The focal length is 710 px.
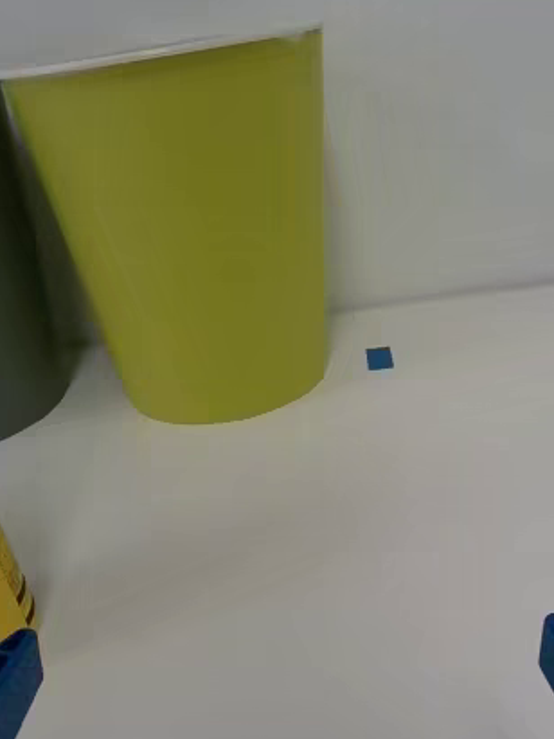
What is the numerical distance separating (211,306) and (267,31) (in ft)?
0.763

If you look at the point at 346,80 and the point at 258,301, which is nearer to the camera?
the point at 258,301

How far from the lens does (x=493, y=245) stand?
2.084 feet

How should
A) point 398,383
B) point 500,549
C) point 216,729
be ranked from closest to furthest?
1. point 216,729
2. point 500,549
3. point 398,383

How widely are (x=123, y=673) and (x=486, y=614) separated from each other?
16.3cm

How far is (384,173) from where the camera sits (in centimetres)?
60.2

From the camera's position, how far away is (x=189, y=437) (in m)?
0.486

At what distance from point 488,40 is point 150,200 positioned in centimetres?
31.0

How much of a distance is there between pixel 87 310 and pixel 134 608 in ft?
1.192

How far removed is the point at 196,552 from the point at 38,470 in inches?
6.22

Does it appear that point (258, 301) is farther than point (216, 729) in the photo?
Yes

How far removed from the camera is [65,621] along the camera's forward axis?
1.099 feet

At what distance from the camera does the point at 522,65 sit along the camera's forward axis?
0.565 m

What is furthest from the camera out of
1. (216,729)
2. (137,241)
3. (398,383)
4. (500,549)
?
(398,383)

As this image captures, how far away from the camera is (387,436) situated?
1.481 feet

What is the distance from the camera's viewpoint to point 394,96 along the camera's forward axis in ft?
1.884

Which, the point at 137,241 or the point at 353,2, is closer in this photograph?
the point at 137,241

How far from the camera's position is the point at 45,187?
455 mm

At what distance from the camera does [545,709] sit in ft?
0.836

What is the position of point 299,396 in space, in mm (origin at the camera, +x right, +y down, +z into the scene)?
(16, 20, 519)

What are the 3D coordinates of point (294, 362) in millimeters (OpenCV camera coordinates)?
(12, -4, 506)

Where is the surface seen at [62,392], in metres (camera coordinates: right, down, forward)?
(-0.172, 0.020, 0.571)

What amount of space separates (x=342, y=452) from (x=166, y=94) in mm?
227
